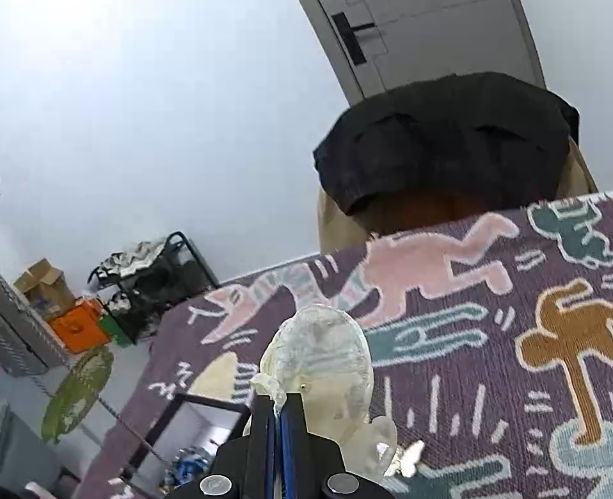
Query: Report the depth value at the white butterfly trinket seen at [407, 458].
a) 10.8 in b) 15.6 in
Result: a
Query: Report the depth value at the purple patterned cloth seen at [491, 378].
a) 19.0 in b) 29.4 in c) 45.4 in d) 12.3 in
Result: d
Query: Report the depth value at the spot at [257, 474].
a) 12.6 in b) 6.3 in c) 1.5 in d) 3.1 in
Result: d
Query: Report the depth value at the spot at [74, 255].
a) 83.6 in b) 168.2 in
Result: a
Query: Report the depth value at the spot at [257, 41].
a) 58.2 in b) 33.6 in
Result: a
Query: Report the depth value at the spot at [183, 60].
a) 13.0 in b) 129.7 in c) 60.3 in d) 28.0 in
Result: c
